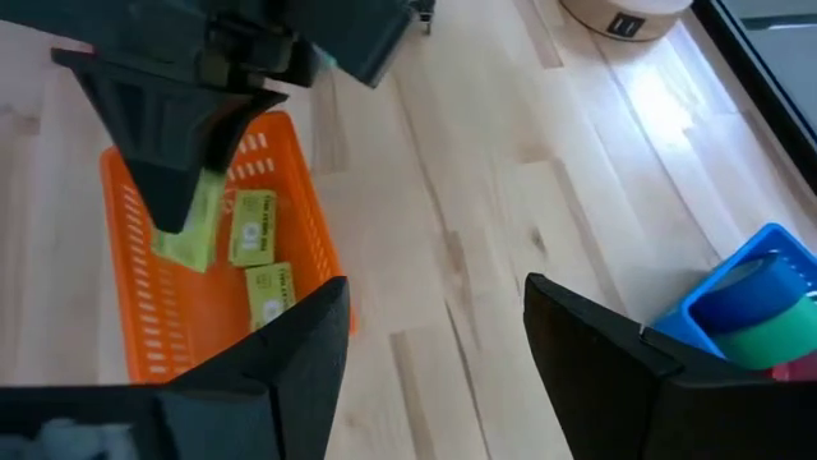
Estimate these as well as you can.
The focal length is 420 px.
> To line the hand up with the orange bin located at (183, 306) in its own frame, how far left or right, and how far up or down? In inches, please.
left by 6.2 in / down by 3.4 in
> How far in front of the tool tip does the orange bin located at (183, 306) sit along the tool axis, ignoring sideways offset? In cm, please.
13.9 cm
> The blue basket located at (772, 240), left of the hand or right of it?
right
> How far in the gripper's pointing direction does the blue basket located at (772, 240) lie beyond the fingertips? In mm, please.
168 mm
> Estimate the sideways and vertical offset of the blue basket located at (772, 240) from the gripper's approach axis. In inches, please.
right by 9.6 in / down by 2.0 in
